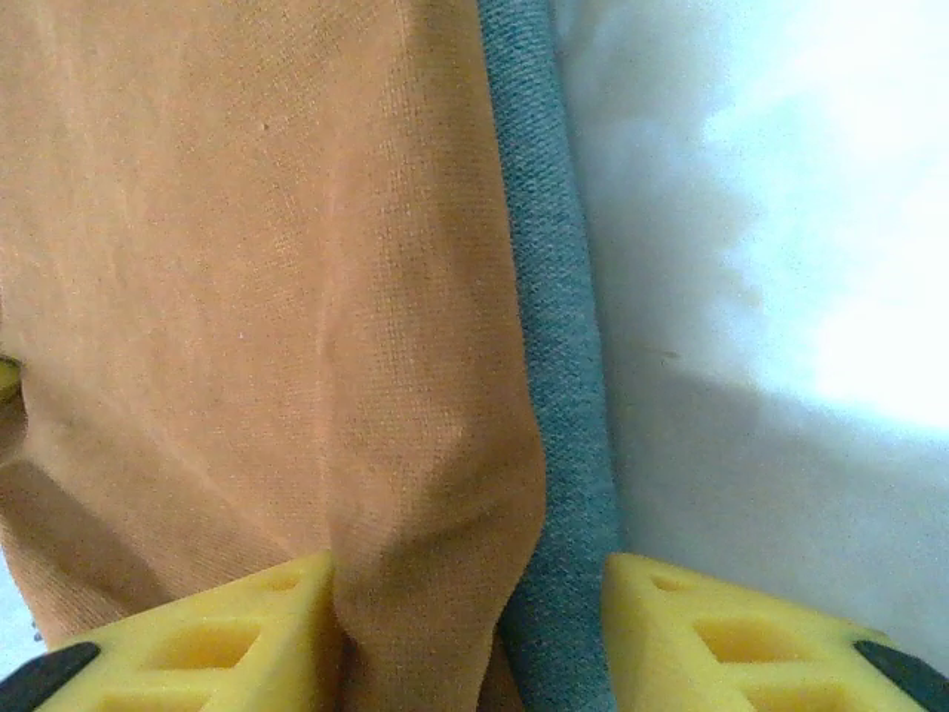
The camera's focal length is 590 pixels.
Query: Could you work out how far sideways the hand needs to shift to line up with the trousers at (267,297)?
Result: 50 mm left or so.
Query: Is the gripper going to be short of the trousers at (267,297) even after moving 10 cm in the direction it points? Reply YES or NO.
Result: NO.
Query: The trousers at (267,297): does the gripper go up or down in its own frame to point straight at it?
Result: You'd move up.
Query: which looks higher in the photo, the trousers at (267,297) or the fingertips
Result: In the photo, the trousers at (267,297) appears higher than the fingertips.
